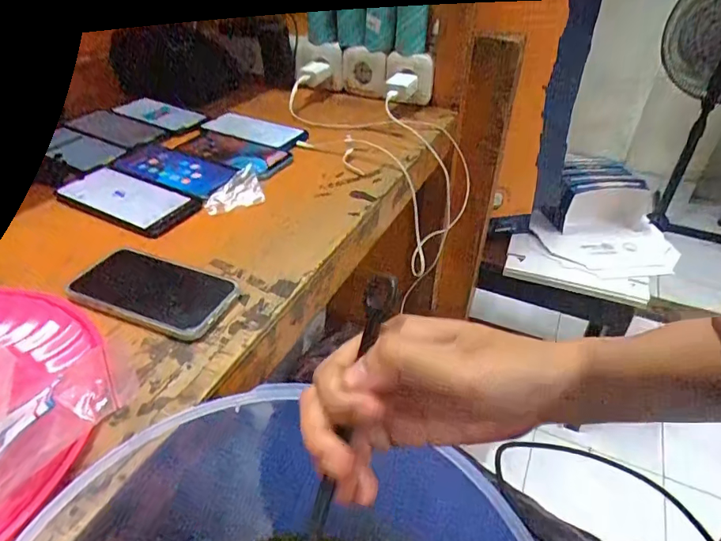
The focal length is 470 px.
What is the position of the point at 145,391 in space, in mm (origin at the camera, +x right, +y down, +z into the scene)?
(-160, 89, 350)

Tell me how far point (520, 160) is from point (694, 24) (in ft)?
1.826

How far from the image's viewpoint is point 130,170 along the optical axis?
60.3cm

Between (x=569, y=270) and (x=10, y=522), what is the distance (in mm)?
968

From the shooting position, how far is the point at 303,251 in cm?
50.7

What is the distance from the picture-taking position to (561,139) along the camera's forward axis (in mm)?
887

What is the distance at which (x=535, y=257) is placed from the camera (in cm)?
102.6

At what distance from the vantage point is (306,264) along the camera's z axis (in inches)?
19.61

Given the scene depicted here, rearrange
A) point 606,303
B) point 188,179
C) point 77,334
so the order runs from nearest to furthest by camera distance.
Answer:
point 77,334 → point 188,179 → point 606,303

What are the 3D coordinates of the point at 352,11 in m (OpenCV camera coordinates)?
(-0.013, -0.447, 0.816)

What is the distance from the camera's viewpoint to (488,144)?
86.1 cm

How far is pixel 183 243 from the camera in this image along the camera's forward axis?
0.500 meters

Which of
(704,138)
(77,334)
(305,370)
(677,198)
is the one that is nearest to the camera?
(77,334)

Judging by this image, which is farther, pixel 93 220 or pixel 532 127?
pixel 532 127

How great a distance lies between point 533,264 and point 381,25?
0.567 metres

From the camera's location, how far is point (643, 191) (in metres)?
1.019

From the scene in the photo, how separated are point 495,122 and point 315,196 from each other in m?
0.382

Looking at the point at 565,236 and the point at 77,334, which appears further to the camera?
the point at 565,236

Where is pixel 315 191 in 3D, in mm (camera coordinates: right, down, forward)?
(-55, -97, 582)

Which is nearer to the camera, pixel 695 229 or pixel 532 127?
pixel 532 127

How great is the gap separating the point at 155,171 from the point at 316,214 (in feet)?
0.756

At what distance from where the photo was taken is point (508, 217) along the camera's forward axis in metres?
1.040

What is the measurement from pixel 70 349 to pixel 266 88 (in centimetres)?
64.2
